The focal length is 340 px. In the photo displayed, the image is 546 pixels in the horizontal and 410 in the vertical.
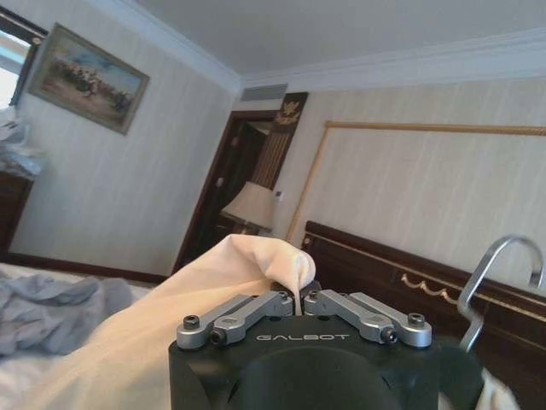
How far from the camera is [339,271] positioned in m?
2.16

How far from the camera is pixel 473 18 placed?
179.7 cm

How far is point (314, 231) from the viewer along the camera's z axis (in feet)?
7.79

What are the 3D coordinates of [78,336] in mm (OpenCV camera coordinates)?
(-524, 336, 882)

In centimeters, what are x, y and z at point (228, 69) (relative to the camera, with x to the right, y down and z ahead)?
(-50.9, -150.8, 361.0)

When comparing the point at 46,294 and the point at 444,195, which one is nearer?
the point at 46,294

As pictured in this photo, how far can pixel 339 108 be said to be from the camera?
8.546ft

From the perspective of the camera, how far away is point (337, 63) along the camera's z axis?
2.70 metres

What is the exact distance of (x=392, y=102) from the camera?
2.28 meters

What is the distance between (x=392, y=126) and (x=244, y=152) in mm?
1919

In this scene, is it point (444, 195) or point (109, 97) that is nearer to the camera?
point (444, 195)

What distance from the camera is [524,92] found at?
5.683 ft

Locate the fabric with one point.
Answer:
[255, 256]

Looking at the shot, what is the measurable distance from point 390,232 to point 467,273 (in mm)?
489

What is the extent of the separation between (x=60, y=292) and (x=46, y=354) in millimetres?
187

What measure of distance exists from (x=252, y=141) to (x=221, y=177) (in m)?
0.54

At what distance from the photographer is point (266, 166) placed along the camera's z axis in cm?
302.0

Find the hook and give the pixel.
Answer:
(484,267)

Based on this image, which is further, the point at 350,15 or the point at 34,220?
the point at 34,220
